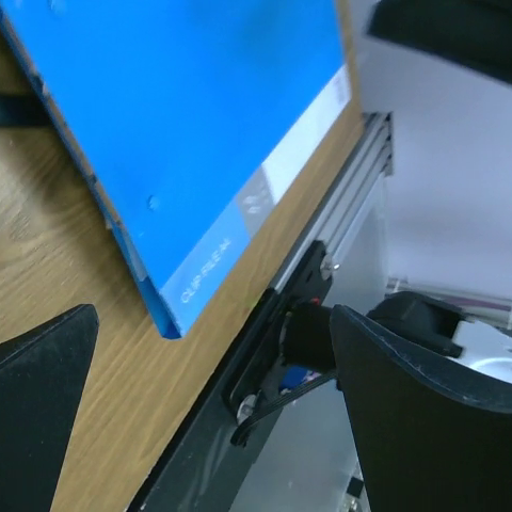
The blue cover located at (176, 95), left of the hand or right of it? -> left
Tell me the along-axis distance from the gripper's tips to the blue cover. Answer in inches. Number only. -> 4.5
